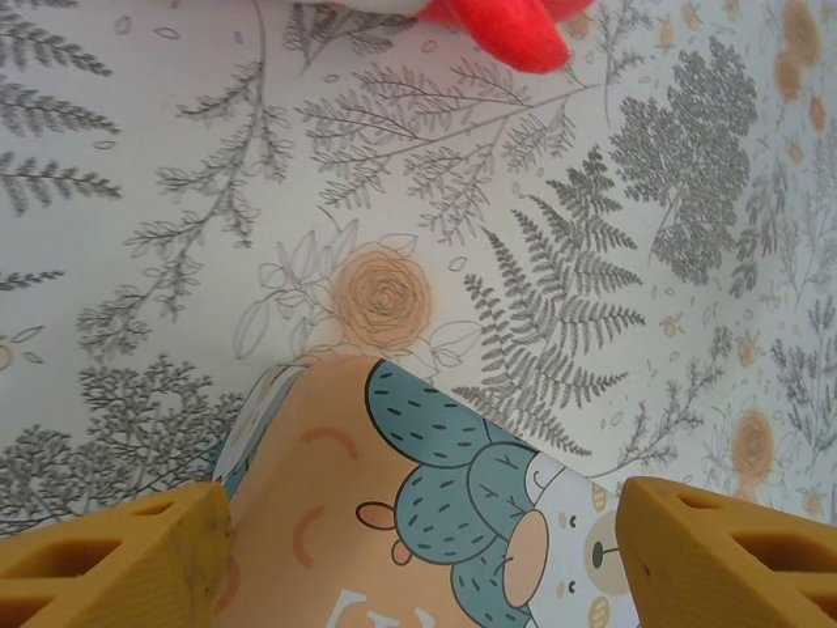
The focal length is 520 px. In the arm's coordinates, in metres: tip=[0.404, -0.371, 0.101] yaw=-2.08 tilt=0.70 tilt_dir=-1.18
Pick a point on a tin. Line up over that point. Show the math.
Tin: pixel (394, 445)
Where the gripper would land: (392, 489)
Gap right in the picture: about 0.002 m
Gap up in the picture: about 0.008 m
Picture right, in the arm's axes = (cos(yaw), sin(yaw)) = (cos(-2.08), sin(-2.08)) = (-0.487, -0.873)
Picture up, in the arm's axes = (-sin(yaw), cos(yaw)) = (0.873, -0.487)
Move = gap right * picture right + gap up * picture up = 0.002 * (-0.487, -0.873) + 0.008 * (0.873, -0.487) = (0.006, -0.006) m
Goal = tip + move = (0.404, -0.371) + (0.006, -0.006) = (0.410, -0.377) m
Length of the move = sqrt(0.006^2 + (-0.006)^2) = 0.008 m
Lined up to begin with (within 0.02 m)? 0.008 < 0.02, so yes
